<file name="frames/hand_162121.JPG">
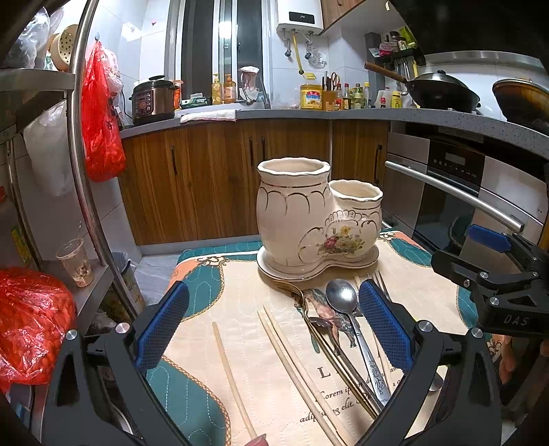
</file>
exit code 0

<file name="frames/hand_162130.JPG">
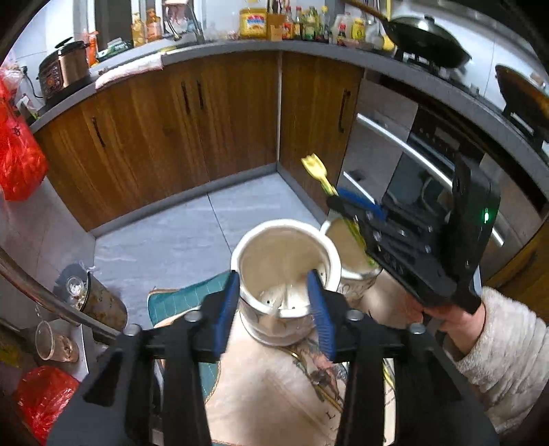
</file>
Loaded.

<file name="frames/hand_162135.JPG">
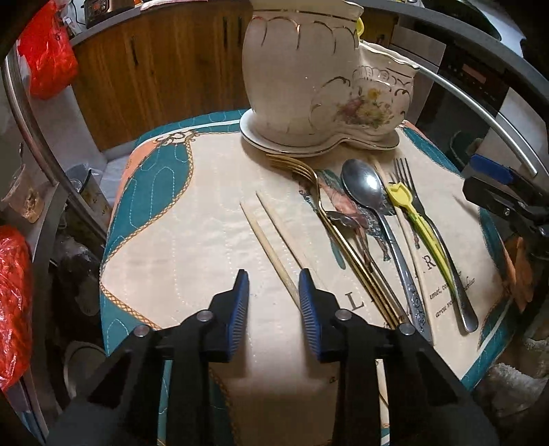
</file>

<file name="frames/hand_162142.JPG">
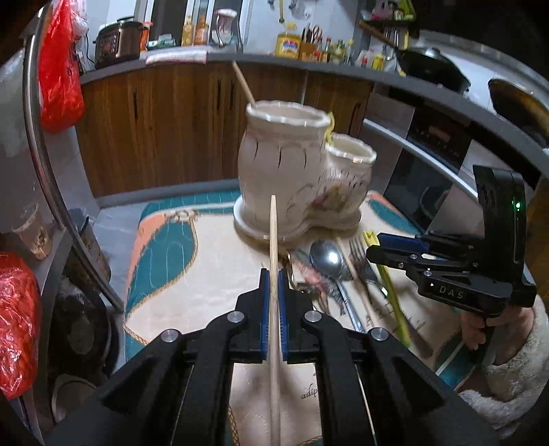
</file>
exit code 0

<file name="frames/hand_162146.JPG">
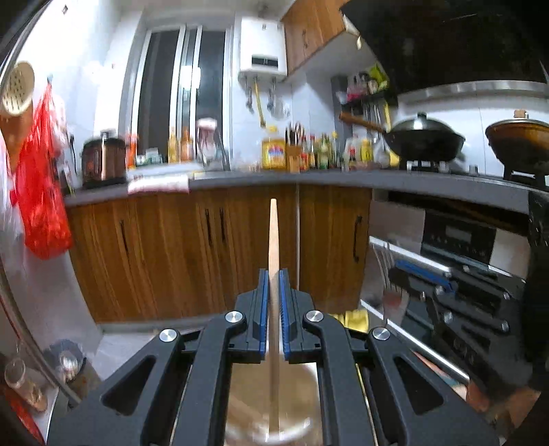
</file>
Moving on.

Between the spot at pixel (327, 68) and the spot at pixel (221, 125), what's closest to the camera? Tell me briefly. The spot at pixel (327, 68) is nearer the lens.
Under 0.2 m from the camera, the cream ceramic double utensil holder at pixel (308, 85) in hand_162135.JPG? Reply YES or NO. YES.
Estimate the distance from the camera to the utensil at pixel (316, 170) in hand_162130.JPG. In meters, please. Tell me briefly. Somewhere near 0.212 m.
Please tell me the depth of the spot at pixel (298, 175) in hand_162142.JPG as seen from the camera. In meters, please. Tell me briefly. Looks like 0.191 m.
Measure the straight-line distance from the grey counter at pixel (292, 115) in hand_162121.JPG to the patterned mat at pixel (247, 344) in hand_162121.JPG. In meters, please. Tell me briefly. I get 1.025 m.
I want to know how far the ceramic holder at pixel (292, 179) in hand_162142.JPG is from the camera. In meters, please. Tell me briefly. It's roughly 0.192 m from the lens.
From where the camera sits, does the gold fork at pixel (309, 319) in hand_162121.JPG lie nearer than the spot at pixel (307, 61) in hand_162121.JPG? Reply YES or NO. YES.
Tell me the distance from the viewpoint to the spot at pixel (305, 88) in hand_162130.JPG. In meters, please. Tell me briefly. About 0.696 m from the camera.
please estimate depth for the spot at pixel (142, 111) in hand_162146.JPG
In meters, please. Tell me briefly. Around 1.225 m.
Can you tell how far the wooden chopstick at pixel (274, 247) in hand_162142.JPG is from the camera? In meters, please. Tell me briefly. Around 0.138 m.
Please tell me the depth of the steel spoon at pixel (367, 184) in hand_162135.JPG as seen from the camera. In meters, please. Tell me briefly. Maybe 0.168 m.
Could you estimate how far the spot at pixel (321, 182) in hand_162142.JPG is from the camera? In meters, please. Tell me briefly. Somewhere near 0.215 m.
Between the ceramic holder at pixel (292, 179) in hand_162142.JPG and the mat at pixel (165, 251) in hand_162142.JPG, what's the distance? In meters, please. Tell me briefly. About 0.163 m apart.
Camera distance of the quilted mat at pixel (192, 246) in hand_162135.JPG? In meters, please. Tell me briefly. 0.139 m from the camera.
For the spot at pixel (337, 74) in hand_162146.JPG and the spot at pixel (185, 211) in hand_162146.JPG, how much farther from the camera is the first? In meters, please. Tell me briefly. Roughly 0.322 m.
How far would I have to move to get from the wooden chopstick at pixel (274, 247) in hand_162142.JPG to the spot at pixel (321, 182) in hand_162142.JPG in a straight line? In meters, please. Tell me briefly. The distance is about 0.109 m.
